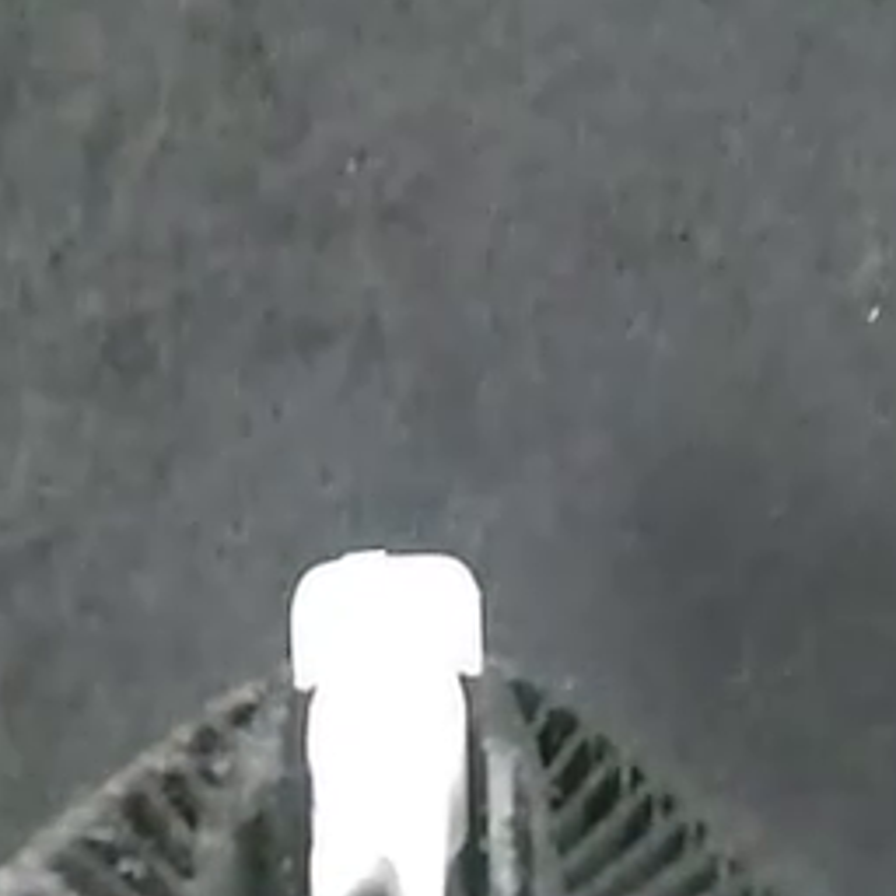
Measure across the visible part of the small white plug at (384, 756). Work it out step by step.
Actual span ≈ 1.2 cm
Endpoints: (306, 756), (467, 756)
Span in pixels = 467 - 306 = 161 px
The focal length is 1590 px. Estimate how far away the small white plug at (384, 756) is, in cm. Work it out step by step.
Depth = focal length * actual span / span in pixels = 1590 * 1.2 / 161 = 11.9 cm
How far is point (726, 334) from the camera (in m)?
0.180
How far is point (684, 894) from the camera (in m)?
0.096
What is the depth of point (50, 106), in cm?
17.4
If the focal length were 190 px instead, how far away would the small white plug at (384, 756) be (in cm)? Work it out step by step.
Depth = focal length * actual span / span in pixels = 190 * 1.2 / 161 = 1.4 cm
